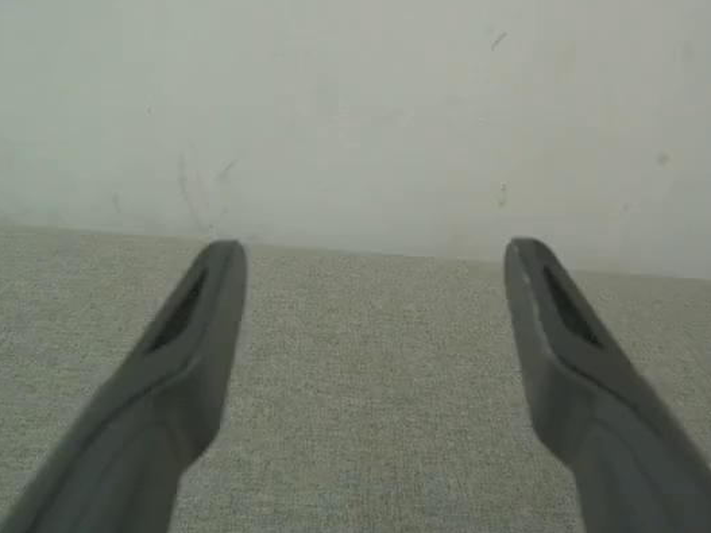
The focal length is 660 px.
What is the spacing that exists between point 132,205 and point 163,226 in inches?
1.18

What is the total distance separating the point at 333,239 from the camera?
576 millimetres

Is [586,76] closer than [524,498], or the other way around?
[524,498]

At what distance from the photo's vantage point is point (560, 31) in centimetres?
46.8

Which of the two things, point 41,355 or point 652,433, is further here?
point 41,355

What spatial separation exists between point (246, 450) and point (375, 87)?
0.31 m

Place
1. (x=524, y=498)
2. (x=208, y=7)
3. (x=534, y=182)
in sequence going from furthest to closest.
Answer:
(x=534, y=182), (x=208, y=7), (x=524, y=498)

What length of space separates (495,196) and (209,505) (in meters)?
0.37

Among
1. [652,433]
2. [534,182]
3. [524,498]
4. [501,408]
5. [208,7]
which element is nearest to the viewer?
[652,433]

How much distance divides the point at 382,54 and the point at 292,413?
295mm

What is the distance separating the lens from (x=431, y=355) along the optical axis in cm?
33.0

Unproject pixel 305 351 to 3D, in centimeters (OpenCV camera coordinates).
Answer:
(-2.3, 4.0, 32.8)

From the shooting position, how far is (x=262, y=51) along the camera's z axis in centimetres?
48.7

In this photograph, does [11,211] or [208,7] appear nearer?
[208,7]

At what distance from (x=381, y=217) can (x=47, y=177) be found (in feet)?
0.89

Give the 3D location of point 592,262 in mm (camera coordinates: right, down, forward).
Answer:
(207, -2, 579)

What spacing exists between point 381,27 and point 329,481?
0.33 metres

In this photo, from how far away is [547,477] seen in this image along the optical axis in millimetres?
266

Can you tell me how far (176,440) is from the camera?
89 millimetres

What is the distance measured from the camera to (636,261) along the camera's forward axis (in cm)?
57.7

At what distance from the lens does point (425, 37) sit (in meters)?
0.48

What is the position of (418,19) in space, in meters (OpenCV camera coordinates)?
(0.046, -0.179, 0.469)

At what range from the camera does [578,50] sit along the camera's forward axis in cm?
47.6
